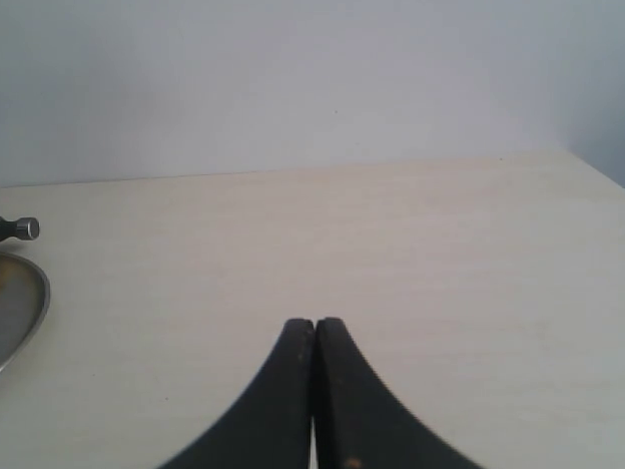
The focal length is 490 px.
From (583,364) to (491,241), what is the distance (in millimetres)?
173

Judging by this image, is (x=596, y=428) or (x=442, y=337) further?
(x=442, y=337)

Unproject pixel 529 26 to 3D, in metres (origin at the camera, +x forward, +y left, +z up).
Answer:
(0.619, -0.273, 0.262)

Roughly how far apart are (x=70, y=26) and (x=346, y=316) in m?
0.465

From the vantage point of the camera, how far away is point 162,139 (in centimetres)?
66.0

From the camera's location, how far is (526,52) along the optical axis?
63.8 centimetres

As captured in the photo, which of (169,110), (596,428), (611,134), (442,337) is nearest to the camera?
(596,428)

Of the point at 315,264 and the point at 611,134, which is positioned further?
the point at 611,134

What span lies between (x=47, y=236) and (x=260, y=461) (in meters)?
0.567

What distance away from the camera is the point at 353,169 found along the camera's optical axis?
0.687 m

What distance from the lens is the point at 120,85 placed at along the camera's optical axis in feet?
2.020

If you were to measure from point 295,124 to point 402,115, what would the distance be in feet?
0.480

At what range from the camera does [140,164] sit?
0.676 m

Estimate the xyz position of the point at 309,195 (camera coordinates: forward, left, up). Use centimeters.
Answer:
(62.1, 0.3, 4.9)

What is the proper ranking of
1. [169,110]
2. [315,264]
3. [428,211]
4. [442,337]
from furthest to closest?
[169,110], [428,211], [315,264], [442,337]

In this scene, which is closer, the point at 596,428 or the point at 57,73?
the point at 596,428

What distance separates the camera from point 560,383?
359mm

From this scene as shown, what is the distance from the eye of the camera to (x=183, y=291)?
0.459 m

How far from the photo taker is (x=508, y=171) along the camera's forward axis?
67.0cm

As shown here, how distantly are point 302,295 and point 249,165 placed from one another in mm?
297

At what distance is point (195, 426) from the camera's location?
334 millimetres

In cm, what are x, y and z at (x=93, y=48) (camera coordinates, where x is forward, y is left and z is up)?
(58.9, 26.2, 22.3)

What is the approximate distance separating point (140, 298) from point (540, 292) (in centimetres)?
36.0
